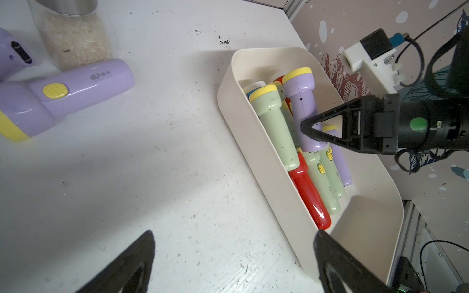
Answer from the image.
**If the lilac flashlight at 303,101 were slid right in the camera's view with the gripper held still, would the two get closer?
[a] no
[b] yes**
[a] no

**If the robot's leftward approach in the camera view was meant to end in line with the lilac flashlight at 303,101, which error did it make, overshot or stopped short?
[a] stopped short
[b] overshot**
[b] overshot

